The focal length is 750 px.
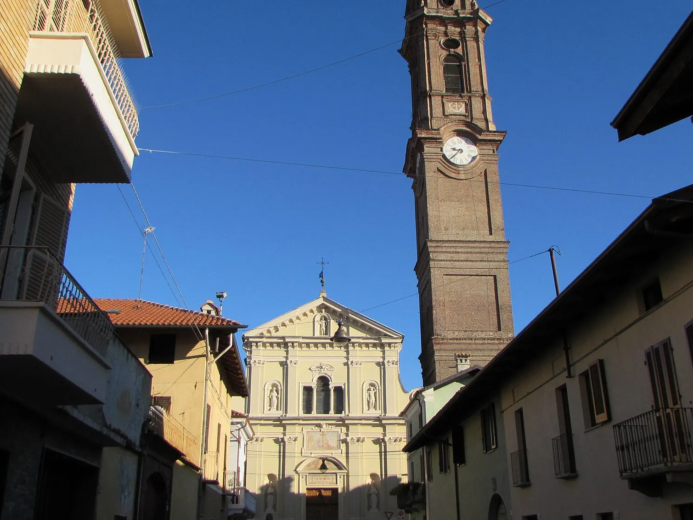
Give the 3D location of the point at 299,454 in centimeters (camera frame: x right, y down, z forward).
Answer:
(-323, 1333, 5211)

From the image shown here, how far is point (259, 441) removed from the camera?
51857 millimetres

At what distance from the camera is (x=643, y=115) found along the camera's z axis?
11.0 m

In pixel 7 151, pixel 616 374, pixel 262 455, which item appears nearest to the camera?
pixel 7 151

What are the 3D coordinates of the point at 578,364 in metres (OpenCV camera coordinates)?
(4.69, 2.09, 15.17)

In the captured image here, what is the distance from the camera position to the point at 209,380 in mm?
23964

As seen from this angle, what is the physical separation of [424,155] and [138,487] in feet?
122

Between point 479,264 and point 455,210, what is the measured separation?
13.0 feet

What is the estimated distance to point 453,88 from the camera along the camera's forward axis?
176 feet

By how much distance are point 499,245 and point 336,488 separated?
19781mm

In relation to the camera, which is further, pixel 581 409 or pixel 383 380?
pixel 383 380

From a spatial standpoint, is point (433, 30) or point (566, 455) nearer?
point (566, 455)

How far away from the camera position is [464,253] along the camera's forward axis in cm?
4834

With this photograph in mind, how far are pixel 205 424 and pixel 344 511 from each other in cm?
2900

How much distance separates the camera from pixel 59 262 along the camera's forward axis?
9324mm

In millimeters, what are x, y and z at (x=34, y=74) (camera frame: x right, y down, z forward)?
(-3911, -2329, 9373)

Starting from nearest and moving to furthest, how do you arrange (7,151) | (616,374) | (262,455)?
(7,151)
(616,374)
(262,455)

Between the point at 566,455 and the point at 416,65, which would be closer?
the point at 566,455

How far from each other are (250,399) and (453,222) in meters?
18.9

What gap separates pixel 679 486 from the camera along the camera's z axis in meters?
11.0

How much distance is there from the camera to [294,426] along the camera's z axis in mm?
52706

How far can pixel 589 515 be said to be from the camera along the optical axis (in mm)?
14348

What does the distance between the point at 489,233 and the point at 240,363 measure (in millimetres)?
25218
